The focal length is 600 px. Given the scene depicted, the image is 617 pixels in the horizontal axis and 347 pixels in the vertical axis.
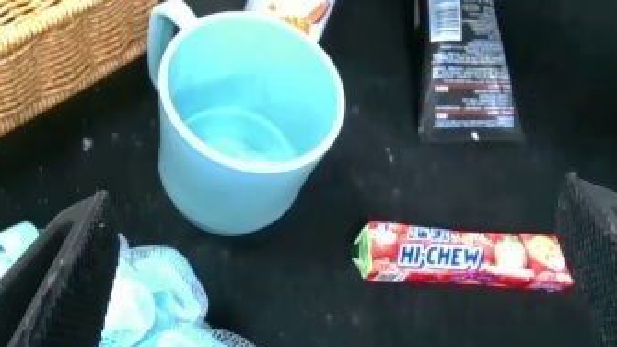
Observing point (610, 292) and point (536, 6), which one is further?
point (536, 6)

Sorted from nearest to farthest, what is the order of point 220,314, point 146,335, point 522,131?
point 146,335 < point 220,314 < point 522,131

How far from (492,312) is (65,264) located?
29.2cm

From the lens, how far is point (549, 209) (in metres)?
0.382

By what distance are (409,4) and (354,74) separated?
0.262 feet

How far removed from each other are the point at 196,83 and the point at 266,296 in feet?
0.370

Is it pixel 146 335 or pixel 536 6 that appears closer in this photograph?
pixel 146 335

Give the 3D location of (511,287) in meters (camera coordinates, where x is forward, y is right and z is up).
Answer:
(0.342, 0.117, -0.066)

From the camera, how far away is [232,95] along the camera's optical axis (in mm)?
308

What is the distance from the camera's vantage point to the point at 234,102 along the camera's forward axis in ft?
1.024

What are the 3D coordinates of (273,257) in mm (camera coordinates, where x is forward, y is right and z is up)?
(318, -19, -45)

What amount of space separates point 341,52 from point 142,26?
0.423ft

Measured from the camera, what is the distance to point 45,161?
1.018ft

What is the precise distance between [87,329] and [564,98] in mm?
404

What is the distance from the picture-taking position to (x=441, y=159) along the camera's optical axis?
378mm

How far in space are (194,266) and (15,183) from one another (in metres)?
0.101

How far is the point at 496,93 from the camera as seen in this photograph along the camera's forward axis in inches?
15.53

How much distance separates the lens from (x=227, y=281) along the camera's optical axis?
0.305 metres

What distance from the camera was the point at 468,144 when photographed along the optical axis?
15.30 inches

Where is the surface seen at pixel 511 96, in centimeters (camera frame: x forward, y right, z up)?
(39.8, 13.2, 4.9)

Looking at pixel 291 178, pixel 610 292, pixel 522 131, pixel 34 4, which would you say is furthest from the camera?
pixel 522 131

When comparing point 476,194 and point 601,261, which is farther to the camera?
point 476,194

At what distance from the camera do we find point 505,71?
39.8 cm
